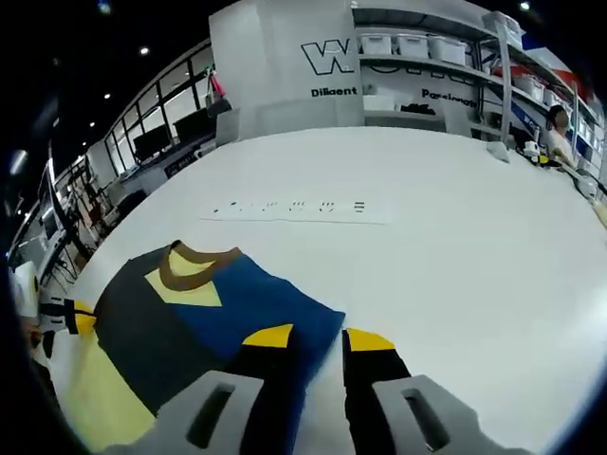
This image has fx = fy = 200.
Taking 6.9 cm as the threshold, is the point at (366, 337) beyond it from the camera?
yep
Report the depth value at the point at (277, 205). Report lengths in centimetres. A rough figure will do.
Somewhere near 28 cm.
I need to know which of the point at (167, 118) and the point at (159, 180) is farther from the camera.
Looks like the point at (167, 118).
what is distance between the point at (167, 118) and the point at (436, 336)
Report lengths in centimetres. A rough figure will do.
I'd say 461 cm.
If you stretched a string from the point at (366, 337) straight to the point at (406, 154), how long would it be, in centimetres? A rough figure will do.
~42 cm
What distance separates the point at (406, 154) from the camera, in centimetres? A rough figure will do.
The depth is 39 cm.
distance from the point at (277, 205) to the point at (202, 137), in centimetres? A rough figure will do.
Just about 228 cm.
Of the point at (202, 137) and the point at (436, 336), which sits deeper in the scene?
the point at (202, 137)
